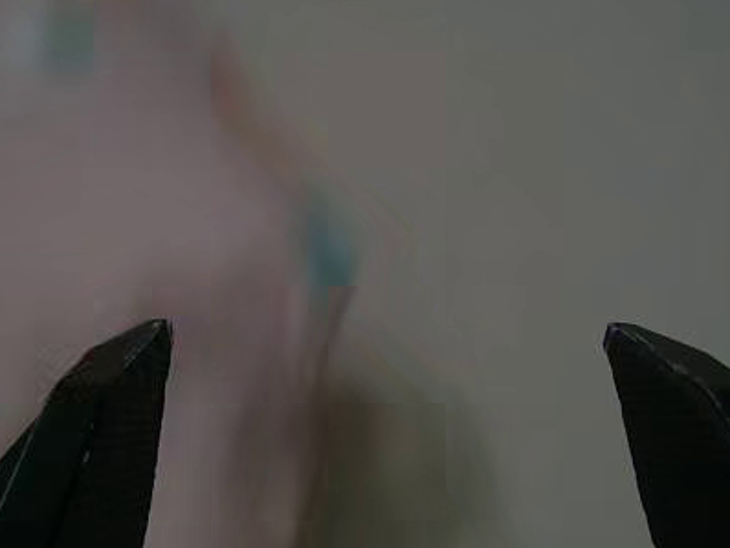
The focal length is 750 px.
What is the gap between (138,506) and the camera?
0.094 meters

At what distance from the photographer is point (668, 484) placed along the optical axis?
0.096 m

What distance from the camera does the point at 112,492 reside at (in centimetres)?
8.4

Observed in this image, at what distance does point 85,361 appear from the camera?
9.7cm

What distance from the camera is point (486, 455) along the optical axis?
0.289 metres

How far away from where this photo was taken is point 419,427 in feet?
0.962

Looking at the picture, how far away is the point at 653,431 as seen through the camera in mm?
101

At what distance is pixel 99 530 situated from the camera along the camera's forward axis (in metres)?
0.080

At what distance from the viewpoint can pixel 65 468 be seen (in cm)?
7.6
